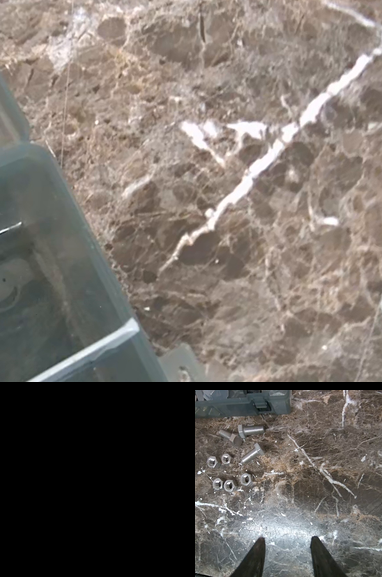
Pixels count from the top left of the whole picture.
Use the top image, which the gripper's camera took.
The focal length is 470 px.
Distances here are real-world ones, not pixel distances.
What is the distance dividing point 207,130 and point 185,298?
8.1 centimetres

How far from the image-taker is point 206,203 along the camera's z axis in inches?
8.85

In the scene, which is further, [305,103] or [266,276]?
[305,103]

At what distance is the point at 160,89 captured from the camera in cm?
24.4

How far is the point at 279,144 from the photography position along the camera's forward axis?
25.5 cm

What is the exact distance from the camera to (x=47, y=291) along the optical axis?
0.18 metres

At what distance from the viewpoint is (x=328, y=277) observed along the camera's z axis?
0.23 m

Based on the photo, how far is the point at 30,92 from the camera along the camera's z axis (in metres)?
0.22

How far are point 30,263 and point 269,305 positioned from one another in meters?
0.10

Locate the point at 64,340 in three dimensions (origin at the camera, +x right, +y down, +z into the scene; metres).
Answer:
(-0.049, 0.054, 0.171)

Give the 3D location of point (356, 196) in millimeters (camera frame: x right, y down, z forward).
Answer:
(75, 5, 257)

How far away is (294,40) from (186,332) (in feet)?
0.56

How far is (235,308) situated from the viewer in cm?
20.7

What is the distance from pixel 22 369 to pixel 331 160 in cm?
17.8

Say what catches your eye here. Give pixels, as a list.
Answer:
- open organiser box [57,221]

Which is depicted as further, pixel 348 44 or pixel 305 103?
pixel 348 44

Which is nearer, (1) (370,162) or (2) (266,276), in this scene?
(2) (266,276)

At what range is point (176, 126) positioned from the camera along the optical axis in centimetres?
23.8
